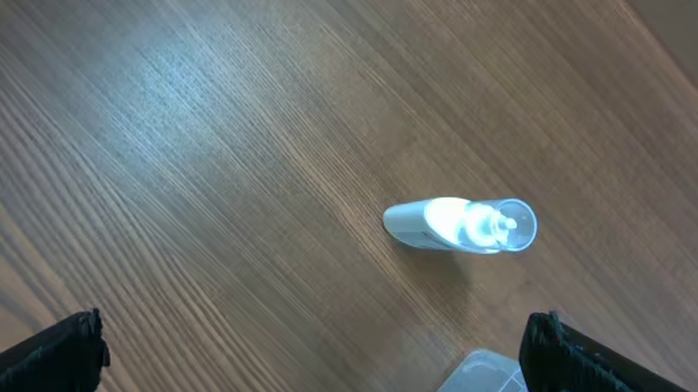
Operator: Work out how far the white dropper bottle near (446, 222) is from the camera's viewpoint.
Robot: 0.282 meters
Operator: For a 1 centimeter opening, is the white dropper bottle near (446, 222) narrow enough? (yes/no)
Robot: no
